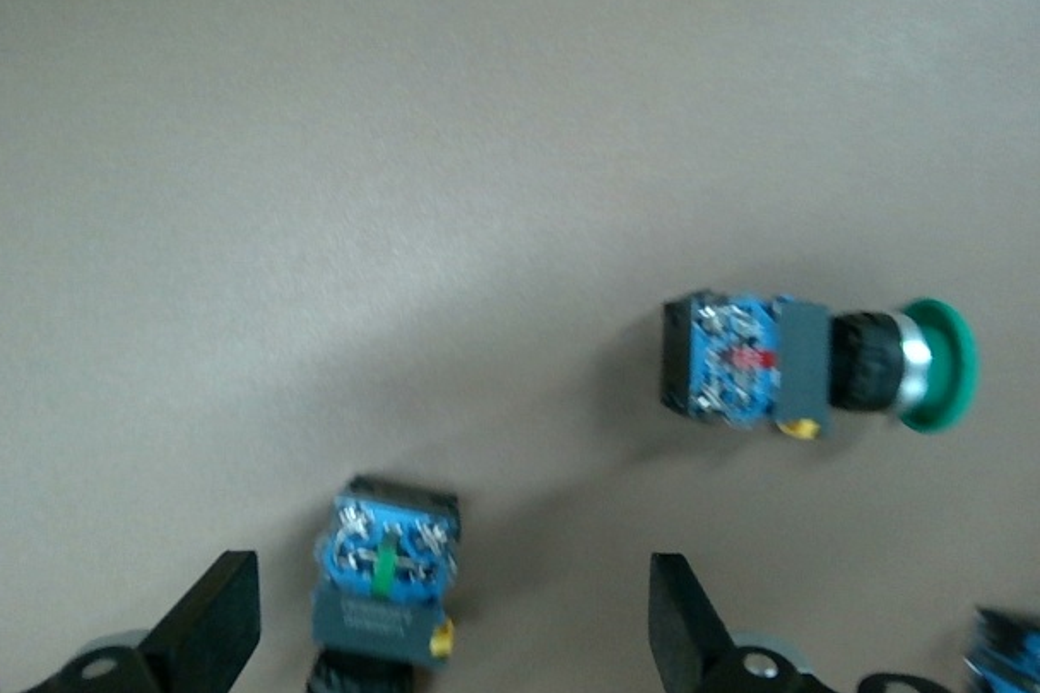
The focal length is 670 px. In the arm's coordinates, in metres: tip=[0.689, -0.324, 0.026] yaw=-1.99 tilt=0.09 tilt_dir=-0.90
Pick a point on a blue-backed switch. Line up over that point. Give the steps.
Blue-backed switch: pixel (384, 594)
Going straight down, the gripper lands at: (457, 549)
Offset right in the picture ≈ -0.019 m
Offset up in the picture ≈ -0.011 m
Picture right, in the arm's axes = (cos(yaw), sin(yaw)) = (cos(-1.99), sin(-1.99)) = (-0.407, -0.913)
Picture up, in the arm's axes = (-sin(yaw), cos(yaw)) = (0.913, -0.407)
Move = offset right × picture right + offset up × picture up = -0.019 × (-0.407, -0.913) + (-0.011) × (0.913, -0.407) = (-0.002, 0.022) m
New position = tip + move = (0.689, -0.324) + (-0.002, 0.022) = (0.687, -0.302) m
Length of the move = √((-0.002)² + 0.022²) = 0.022 m
Lined up already (within 0.02 m)? 0.022 ≥ 0.02, so no
